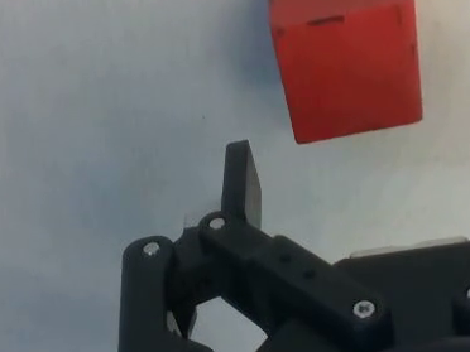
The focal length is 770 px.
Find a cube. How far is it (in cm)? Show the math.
Position in the image: (340, 6)
Opposite edges: (277, 55), (416, 29)
Apparent size = √((416 − 277)² + (55 − 29)²) = 141 px
Physical size ≈ 4.8 cm
Distance from the camera = focal length × physical size / apparent size = 770 × 4.8 / 141 = 26.2 cm
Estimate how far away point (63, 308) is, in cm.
42.0
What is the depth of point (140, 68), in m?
0.324
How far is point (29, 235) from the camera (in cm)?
38.4
